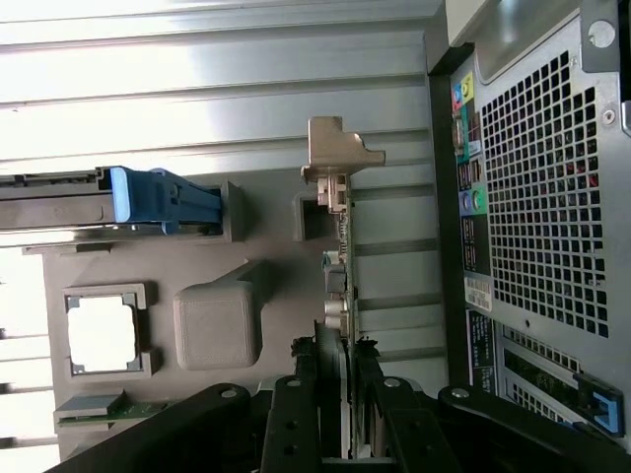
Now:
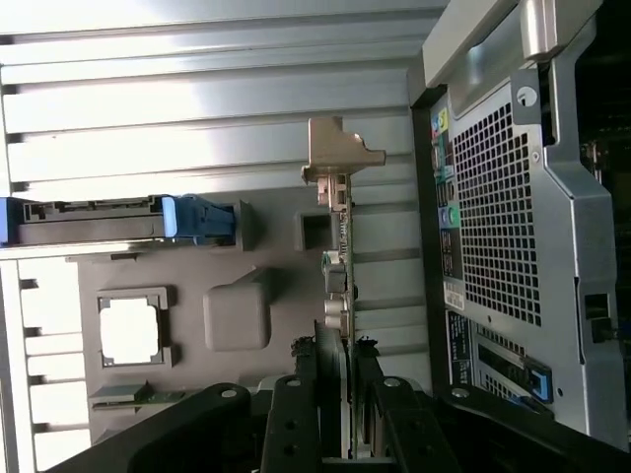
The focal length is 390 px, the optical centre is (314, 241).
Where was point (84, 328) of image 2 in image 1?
[51, 331]
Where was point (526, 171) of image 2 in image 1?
[592, 138]
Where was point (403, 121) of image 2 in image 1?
[419, 92]
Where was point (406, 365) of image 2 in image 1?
[420, 370]
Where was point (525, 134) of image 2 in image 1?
[591, 89]
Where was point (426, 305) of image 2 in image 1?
[443, 304]
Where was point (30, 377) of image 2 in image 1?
out of view
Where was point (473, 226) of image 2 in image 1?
[507, 211]
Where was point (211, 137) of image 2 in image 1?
[200, 110]
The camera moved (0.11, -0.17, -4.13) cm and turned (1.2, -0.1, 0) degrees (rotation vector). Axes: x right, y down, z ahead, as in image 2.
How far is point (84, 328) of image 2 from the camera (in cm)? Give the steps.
In image 1: (51, 331)
Lens distortion: small
Corrected for the turn = (51, 331) rotated by (-1.2, 0.1, 0) degrees = (51, 340)
Shift in x = 51 - 84 = -33 px
Pixels from centre = 51 - 314 = -263 px
Depth = (focal length × move right - pixels from centre × move ahead) / shift = (390 × 0.11 - (-263) × (-4.13)) / (-33) = (42.9 - 1086.19) / (-33) = -1043.29 / (-33) = 31.6 cm
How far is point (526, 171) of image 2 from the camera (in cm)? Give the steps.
In image 1: (592, 138)
Lens distortion: small
Corrected for the turn = (592, 138) rotated by (-1.2, 0.1, 0) degrees = (592, 147)
Shift in x = 592 - 526 = 66 px
Pixels from centre = 592 - 314 = 278 px
Depth = (focal length × move right - pixels from centre × move ahead) / shift = (390 × 0.11 - 278 × (-4.13)) / 66 = (42.9 - (-1148.14)) / 66 = 1191.04 / 66 = 18.0 cm
